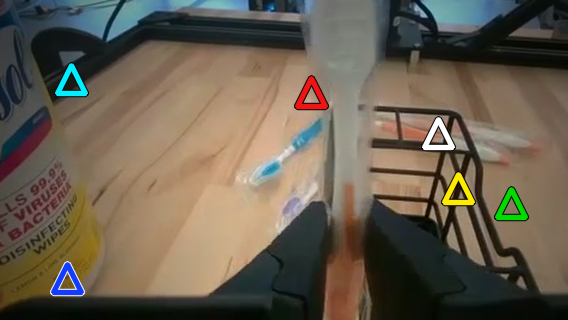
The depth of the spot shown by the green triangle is 29.6 cm.
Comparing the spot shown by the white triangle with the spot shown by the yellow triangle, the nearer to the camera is the spot shown by the yellow triangle.
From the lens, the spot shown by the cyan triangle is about 48.1 cm away.
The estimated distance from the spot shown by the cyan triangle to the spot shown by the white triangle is 43.1 cm.
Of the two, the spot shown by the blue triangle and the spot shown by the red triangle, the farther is the spot shown by the red triangle.
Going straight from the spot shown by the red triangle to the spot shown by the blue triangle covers 32.1 cm.
